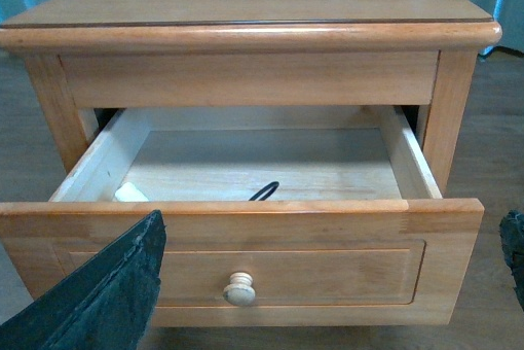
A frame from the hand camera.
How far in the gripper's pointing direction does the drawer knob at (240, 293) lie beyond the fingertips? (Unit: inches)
5.5 inches

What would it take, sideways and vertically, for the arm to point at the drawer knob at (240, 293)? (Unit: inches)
left 1.9 inches, down 8.1 inches

